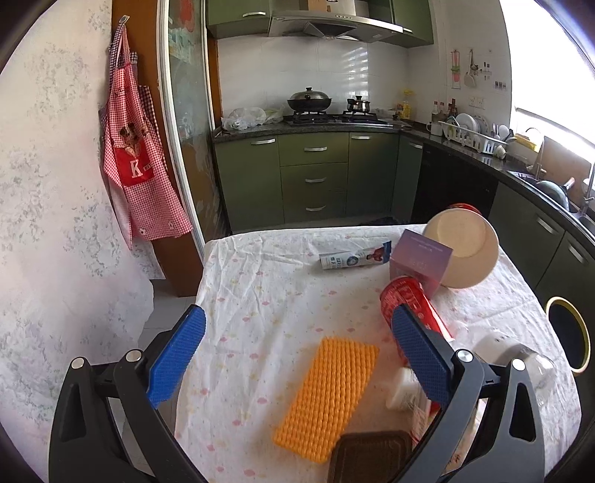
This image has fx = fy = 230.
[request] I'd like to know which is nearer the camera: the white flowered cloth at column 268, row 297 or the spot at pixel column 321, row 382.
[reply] Closer: the spot at pixel column 321, row 382
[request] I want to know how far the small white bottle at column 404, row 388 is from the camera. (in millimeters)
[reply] The camera is 170 millimeters from the small white bottle at column 404, row 388.
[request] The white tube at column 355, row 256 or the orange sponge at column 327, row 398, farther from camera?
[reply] The farther one is the white tube.
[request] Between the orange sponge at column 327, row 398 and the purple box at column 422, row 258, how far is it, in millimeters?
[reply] I'd say 204 millimeters.
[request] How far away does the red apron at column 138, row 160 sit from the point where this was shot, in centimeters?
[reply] About 67.5 centimeters.
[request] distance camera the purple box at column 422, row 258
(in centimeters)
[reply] 26.5 centimeters from the camera.
